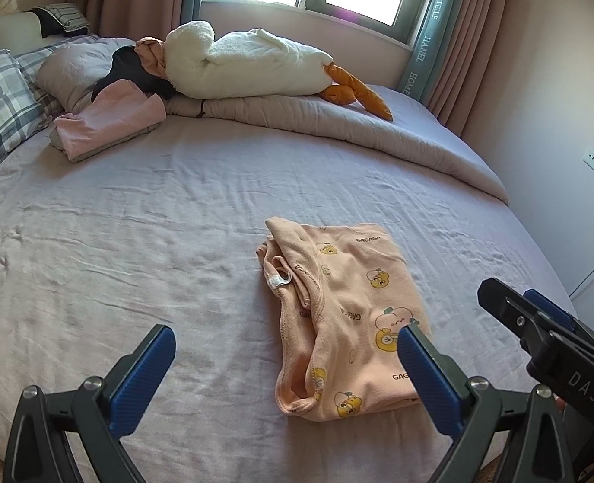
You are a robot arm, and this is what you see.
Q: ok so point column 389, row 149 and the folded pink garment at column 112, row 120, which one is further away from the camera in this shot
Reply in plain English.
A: As for point column 389, row 149 and the folded pink garment at column 112, row 120, the farther away is point column 389, row 149.
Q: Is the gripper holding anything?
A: No, it's empty.
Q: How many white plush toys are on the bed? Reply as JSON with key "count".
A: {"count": 1}
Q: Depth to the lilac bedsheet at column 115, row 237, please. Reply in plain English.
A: The range from the camera to the lilac bedsheet at column 115, row 237 is 277 millimetres.
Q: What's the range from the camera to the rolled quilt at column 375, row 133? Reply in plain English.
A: The picture puts the rolled quilt at column 375, row 133 at a depth of 658 millimetres.
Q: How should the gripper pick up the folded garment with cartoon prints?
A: Pinch several layers of the fabric together and lift slowly so it stays folded.
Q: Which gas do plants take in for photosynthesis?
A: Carbon dioxide
